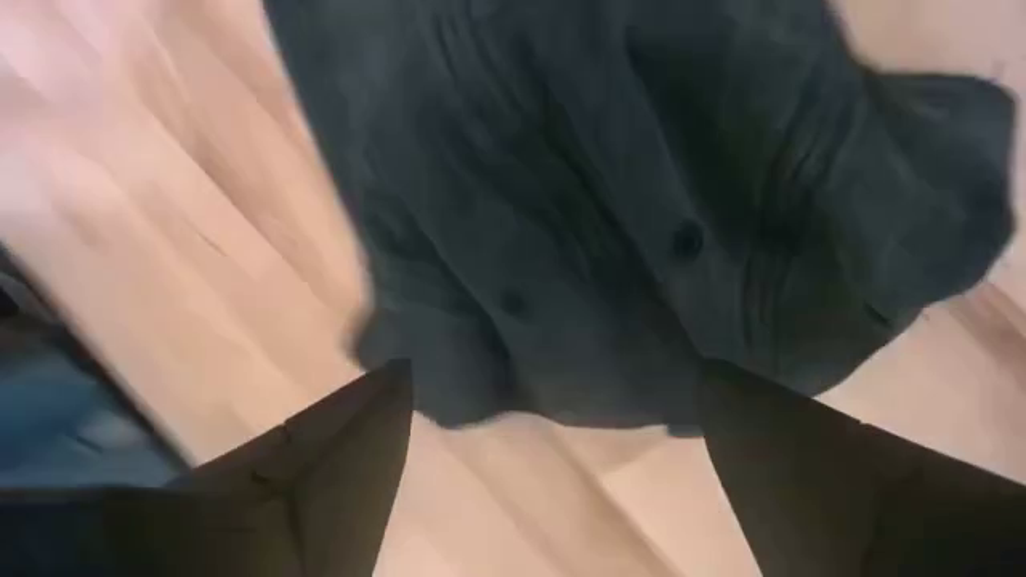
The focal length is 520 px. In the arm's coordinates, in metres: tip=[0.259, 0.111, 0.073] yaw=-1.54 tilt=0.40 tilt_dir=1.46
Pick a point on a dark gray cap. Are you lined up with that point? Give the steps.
Dark gray cap: at (643, 209)
Going straight down, the gripper lands at: (624, 286)
Offset right in the image ≈ 0.005 m
Offset up in the image ≈ 0.027 m
Image right, in the arm's axes = (cos(yaw), sin(yaw)) = (cos(-1.54), sin(-1.54)) = (0.031, -1.000)
Image up, in the arm's axes = (-sin(yaw), cos(yaw)) = (1.000, 0.031)
Move = offset right × image right + offset up × image up = 0.005 × (0.031, -1.000) + 0.027 × (1.000, 0.031) = (0.027, -0.004) m
New position = tip + move = (0.259, 0.111) + (0.027, -0.004) = (0.286, 0.107) m
Distance to move = √(0.027² + (-0.004)²) = 0.027 m
Lined up (within 0.02 m)? 0.027 ≥ 0.02, so no
